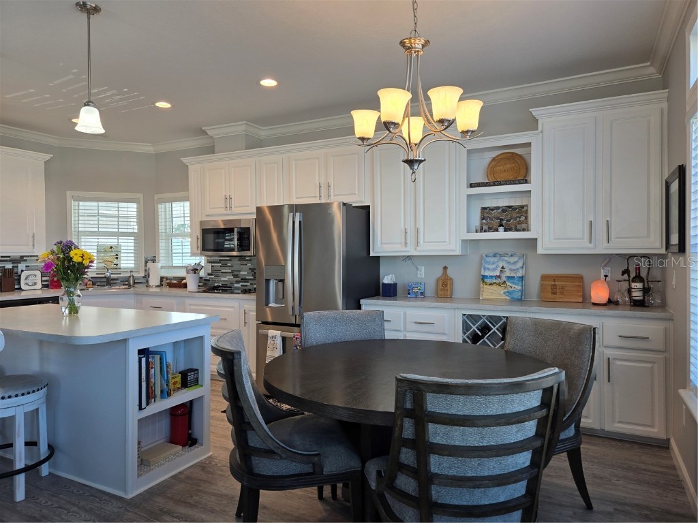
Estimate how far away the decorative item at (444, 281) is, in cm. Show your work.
Edges: (444, 265), (444, 298)
True span ≈ 29.8 cm
Apparent span = 298 − 265 = 33 px
Focal length ≈ 460 px
Distance from the camera = focal length × true span ÷ apparent span = 460 × 29.8 ÷ 33 = 415.4 cm
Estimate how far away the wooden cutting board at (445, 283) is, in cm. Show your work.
Edges: (444, 266), (444, 298)
True span ≈ 29.7 cm
Apparent span = 298 − 266 = 32 px
Distance from the camera = focal length × true span ÷ apparent span = 460 × 29.7 ÷ 32 = 426.9 cm
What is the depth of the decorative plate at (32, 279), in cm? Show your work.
Edges: (20, 280), (41, 280)
True span ≈ 24.0 cm
Apparent span = 41 − 20 = 21 px
Distance from the camera = focal length × true span ÷ apparent span = 460 × 24.0 ÷ 21 = 525.7 cm
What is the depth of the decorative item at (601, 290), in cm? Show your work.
Edges: (600, 279), (600, 305)
True span ≈ 20.4 cm
Apparent span = 305 − 279 = 26 px
Distance from the camera = focal length × true span ÷ apparent span = 460 × 20.4 ÷ 26 = 360.9 cm
